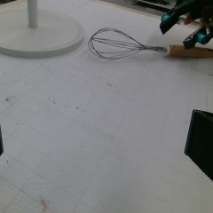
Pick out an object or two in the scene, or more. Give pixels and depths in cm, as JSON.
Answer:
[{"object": "whisk", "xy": [117, 43], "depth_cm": 40.5}]

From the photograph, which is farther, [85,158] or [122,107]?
[122,107]

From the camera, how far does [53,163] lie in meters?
0.179

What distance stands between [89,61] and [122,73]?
59mm

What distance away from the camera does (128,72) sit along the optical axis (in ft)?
1.083

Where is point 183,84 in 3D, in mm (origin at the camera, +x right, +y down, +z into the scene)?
(122, -35, 335)

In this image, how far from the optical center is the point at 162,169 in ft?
0.669

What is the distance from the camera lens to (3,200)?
0.473 feet

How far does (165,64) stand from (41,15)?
28.8 centimetres

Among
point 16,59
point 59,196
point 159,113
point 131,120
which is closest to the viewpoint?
point 59,196

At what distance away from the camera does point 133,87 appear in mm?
301

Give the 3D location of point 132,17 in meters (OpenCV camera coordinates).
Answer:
(0.070, -0.246, 0.548)

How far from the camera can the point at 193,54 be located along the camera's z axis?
1.345 feet

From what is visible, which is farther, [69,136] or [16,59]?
[16,59]

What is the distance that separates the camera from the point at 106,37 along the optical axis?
1.373 ft

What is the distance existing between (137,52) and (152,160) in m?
0.241

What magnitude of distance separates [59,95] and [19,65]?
0.093m

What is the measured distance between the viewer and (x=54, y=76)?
28.0cm
